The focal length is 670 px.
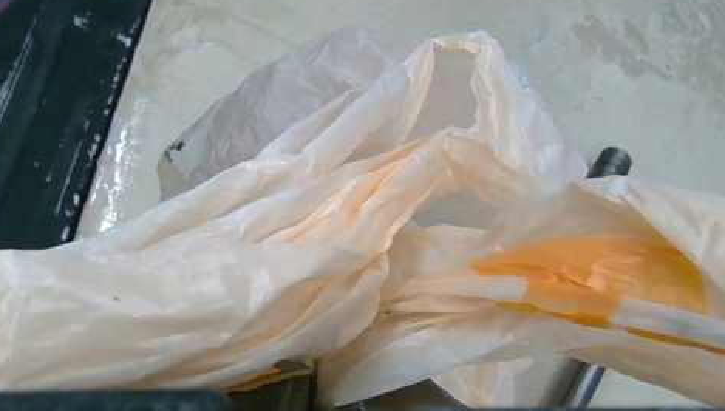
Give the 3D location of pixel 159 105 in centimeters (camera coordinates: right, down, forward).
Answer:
(-12.6, -6.2, 40.7)

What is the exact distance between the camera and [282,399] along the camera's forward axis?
82 mm

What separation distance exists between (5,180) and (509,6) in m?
0.34

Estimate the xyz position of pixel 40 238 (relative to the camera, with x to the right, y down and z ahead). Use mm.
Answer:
(-180, 19, 366)

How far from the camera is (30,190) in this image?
0.37 meters

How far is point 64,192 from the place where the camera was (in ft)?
1.24

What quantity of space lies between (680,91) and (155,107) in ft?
1.15

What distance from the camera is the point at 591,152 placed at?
0.44 metres

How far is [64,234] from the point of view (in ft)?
1.21

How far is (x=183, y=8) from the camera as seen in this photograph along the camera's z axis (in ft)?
1.42

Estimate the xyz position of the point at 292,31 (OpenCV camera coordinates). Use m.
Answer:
(-0.047, -0.115, 0.440)

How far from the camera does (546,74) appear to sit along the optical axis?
0.45 m

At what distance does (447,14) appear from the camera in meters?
0.46

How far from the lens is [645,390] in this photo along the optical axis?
38.6 cm

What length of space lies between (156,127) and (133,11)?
0.09m

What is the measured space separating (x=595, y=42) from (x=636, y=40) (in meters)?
0.03
